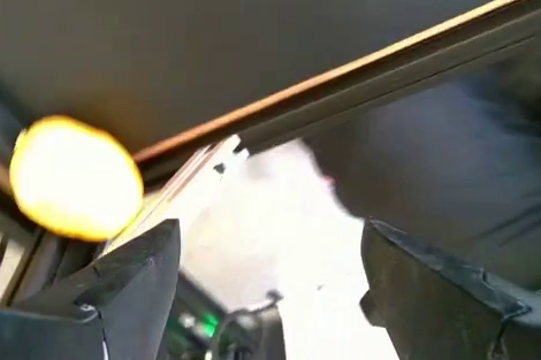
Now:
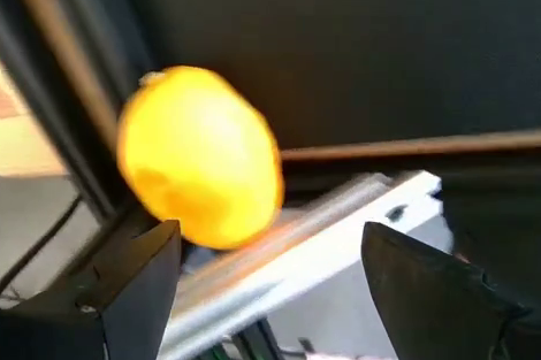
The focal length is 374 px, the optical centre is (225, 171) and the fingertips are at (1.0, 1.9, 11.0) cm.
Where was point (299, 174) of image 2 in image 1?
[156, 165]
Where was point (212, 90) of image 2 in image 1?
[64, 130]
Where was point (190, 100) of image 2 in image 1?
[50, 142]
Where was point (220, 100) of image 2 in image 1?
[73, 135]
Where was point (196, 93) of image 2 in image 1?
[53, 136]
